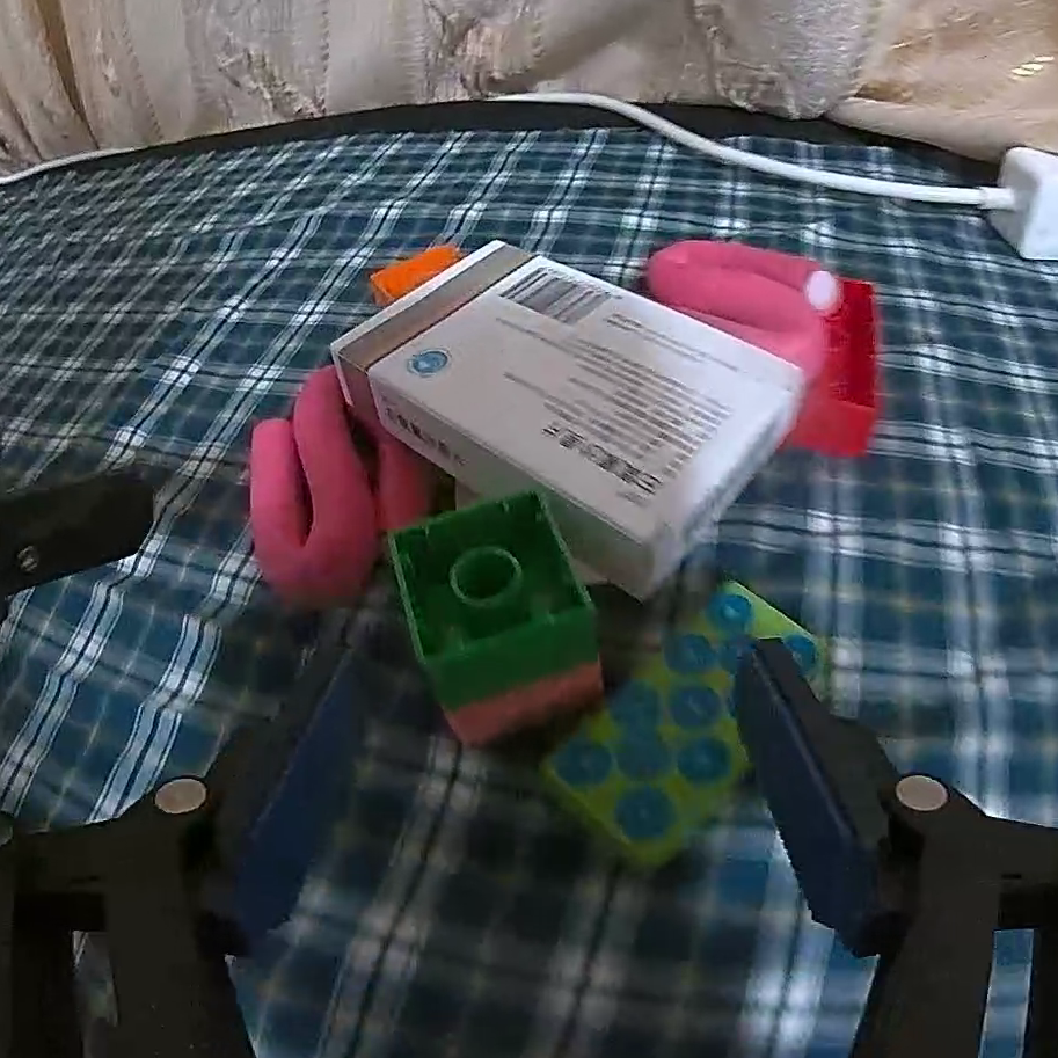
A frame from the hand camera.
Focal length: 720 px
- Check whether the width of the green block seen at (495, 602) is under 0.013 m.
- no
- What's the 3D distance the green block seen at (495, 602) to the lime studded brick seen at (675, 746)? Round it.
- around 0.05 m
